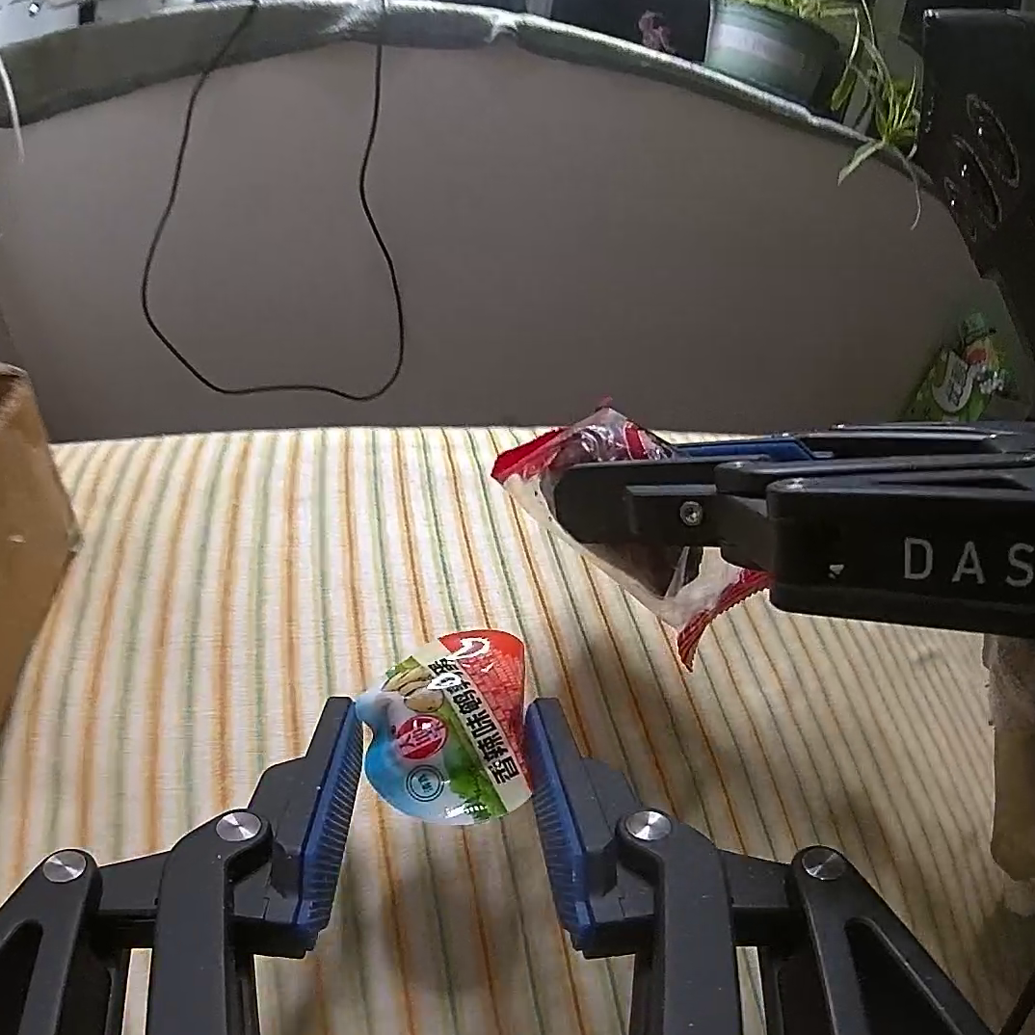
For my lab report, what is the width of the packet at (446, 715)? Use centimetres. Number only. 3.0
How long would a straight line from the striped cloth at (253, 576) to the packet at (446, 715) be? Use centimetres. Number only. 8.8
